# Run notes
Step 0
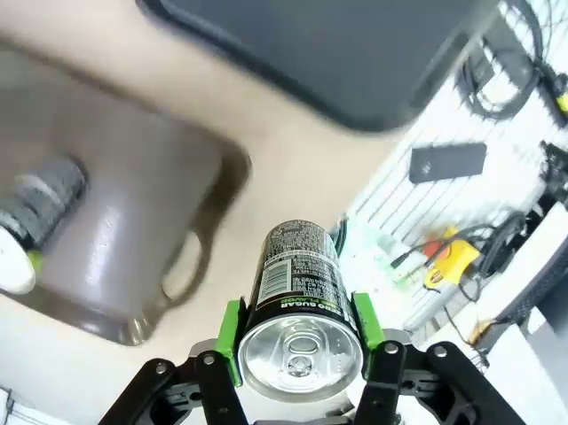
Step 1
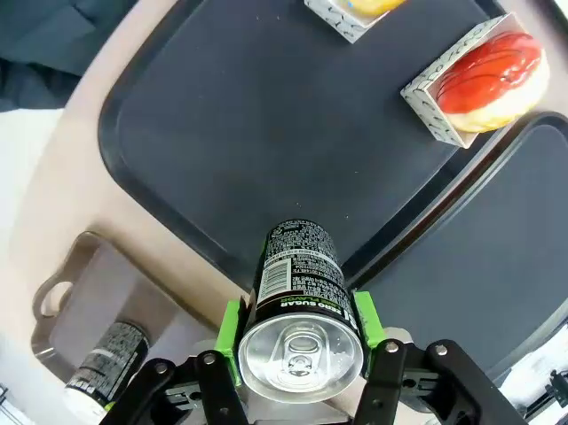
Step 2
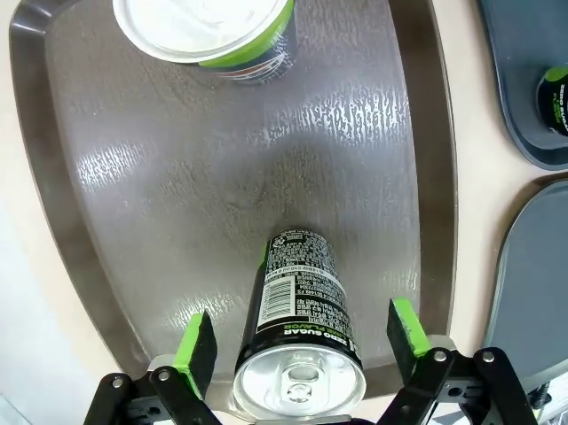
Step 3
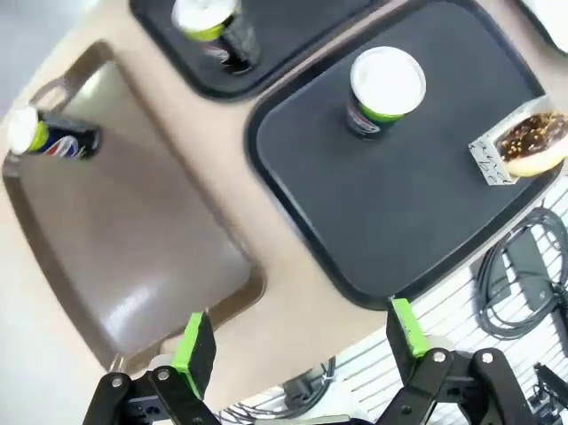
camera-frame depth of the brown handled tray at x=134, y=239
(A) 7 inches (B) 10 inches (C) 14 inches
C
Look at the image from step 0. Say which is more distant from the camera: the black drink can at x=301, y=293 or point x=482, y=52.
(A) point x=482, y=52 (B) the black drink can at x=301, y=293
A
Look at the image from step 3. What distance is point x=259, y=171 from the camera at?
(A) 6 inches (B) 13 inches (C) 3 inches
B
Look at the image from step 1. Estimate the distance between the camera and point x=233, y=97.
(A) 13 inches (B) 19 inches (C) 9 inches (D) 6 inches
C
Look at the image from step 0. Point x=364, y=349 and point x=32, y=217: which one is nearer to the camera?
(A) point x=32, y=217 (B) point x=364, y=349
B
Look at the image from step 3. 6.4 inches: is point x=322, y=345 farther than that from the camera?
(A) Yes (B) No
A
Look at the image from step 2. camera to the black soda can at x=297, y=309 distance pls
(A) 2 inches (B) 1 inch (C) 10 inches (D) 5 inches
D
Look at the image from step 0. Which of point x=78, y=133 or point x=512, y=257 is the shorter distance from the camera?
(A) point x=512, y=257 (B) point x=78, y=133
B
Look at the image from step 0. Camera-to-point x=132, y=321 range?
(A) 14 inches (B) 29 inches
A
